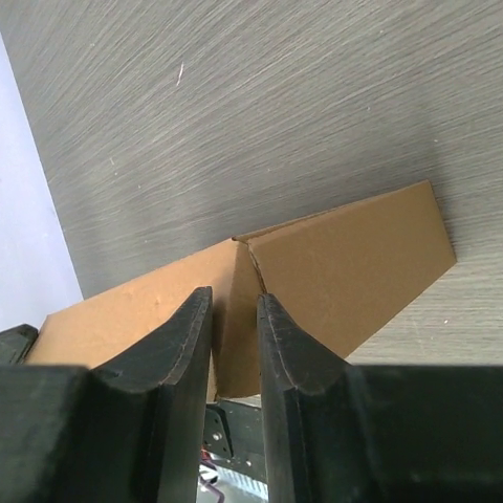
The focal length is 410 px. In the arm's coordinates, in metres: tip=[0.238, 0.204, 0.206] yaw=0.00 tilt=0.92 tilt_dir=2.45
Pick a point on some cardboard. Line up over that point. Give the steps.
Cardboard: at (346, 266)
Going straight down, the gripper lands at: (402, 228)
Error right in the picture: about 0.008 m (measured parallel to the ground, though from here the point appears left of the landing spot)
Error up in the picture: about -0.001 m
Picture right, in the arm's axes = (cos(yaw), sin(yaw)) = (cos(0.00), sin(0.00)) = (1.000, 0.000)
Picture up, in the arm's axes = (-sin(yaw), cos(yaw)) = (0.000, 1.000)
Move = error right * picture right + error up * picture up = 0.008 * (1.000, 0.000) + (-0.001) * (0.000, 1.000) = (0.008, -0.001) m
Goal = tip + move = (0.238, 0.204) + (0.008, -0.001) = (0.246, 0.203) m
Distance to move = sqrt(0.008^2 + (-0.001)^2) = 0.008 m
Lined up before moving (within 0.02 m)? 0.008 < 0.02, so yes
